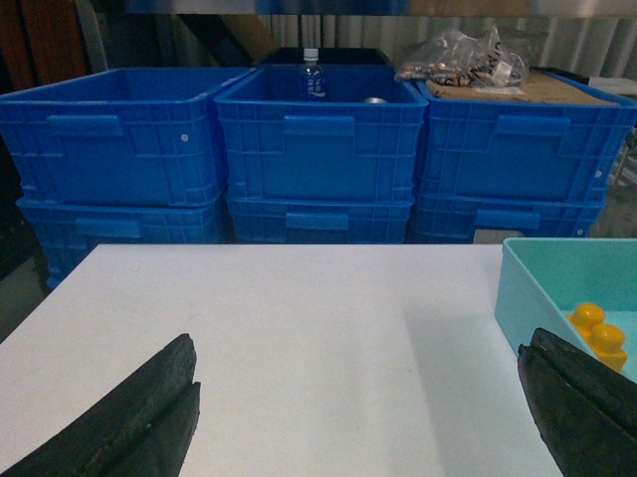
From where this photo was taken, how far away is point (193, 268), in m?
0.573 meters
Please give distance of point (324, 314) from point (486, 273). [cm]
24.4 centimeters
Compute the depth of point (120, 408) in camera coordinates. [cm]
7.6 centimeters
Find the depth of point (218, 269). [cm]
57.1 centimeters
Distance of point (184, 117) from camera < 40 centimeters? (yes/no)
no
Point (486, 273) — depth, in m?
0.569 meters
